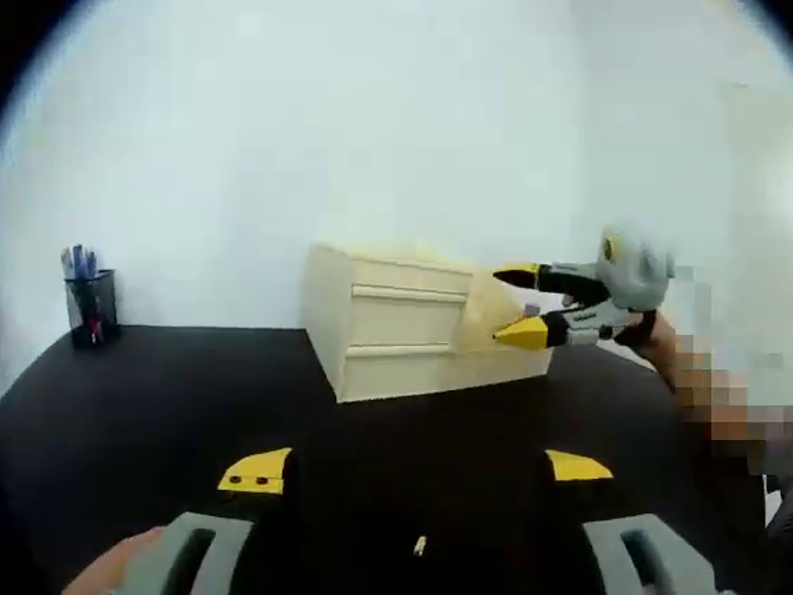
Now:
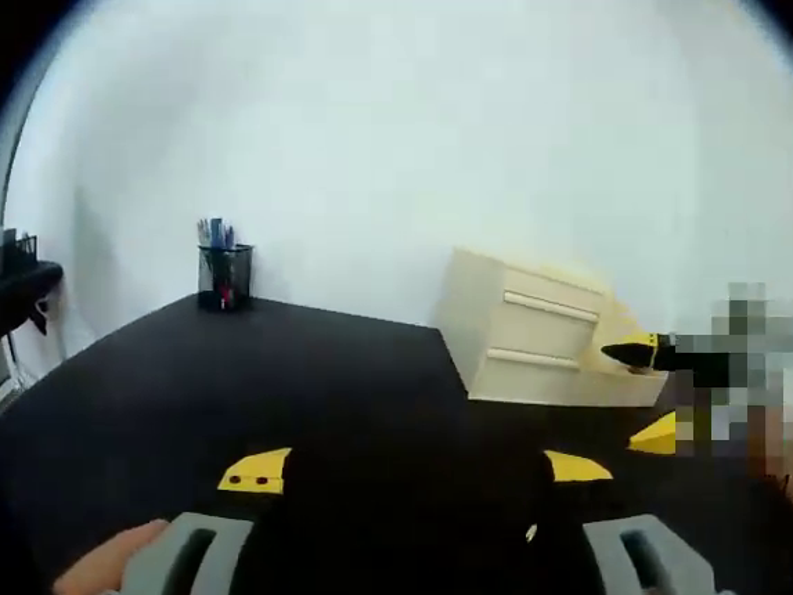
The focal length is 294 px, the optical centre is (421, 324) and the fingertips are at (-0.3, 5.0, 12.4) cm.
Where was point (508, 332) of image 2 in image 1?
[364, 328]
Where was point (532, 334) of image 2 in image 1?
[387, 325]
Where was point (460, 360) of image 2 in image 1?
[326, 363]
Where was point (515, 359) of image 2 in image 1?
[374, 354]
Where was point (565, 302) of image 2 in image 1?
[419, 287]
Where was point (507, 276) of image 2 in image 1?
[355, 268]
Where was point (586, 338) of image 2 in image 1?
[448, 320]
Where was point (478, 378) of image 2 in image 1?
[342, 380]
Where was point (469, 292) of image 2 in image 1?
[326, 289]
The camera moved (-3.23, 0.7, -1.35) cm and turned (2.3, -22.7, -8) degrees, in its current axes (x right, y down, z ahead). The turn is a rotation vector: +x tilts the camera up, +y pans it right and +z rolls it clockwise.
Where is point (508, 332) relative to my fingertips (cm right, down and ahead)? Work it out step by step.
Match in image 1: (364, 328)
Lens distortion: too large to triangulate
Depth by eye ≈ 28.5 cm
Right of the camera ≈ 8.7 cm
Down from the camera ≈ 0.9 cm
Offset = (right, down, depth) − fingertips = (8.7, 0.9, 28.5) − (-0.3, 5.0, 12.4) = (9.0, -4.1, 16.1) cm
Would the fingertips close on that exact spot? no
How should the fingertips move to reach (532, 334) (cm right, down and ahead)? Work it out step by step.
Match in image 1: (387, 325)
Lens distortion: too large to triangulate
Depth by eye ≈ 28.8 cm
Right of the camera ≈ 11.4 cm
Down from the camera ≈ 1.0 cm
Offset = (right, down, depth) − fingertips = (11.4, 1.0, 28.8) − (-0.3, 5.0, 12.4) = (11.7, -4.0, 16.4) cm
Would the fingertips close on that exact spot? no
